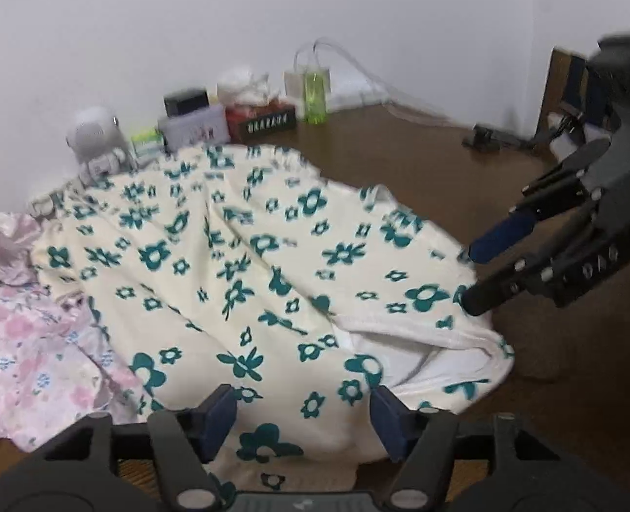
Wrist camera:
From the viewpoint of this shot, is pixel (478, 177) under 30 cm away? Nope
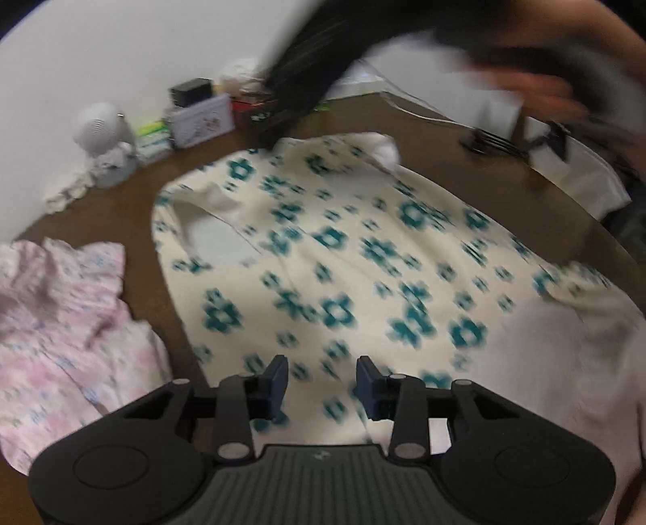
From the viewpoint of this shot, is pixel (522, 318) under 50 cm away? Yep
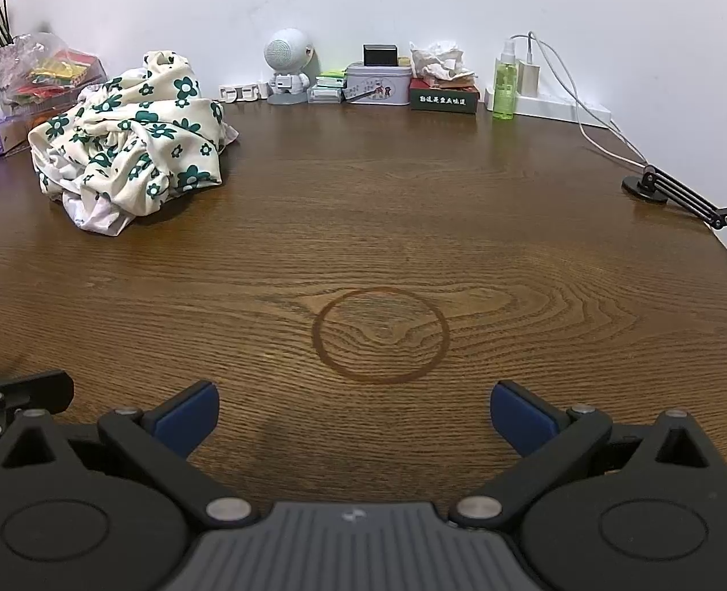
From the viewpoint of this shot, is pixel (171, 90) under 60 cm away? Yep
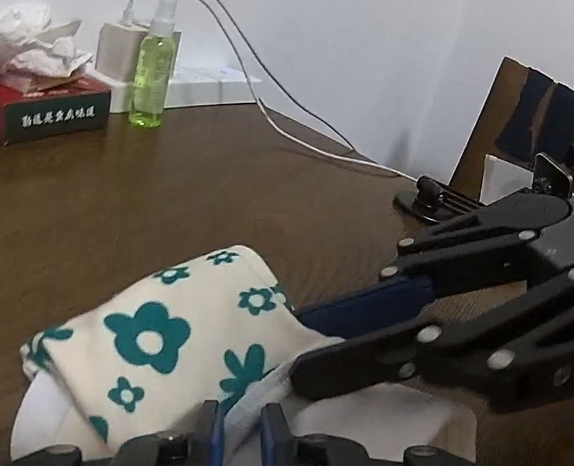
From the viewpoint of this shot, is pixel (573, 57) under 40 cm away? Nope
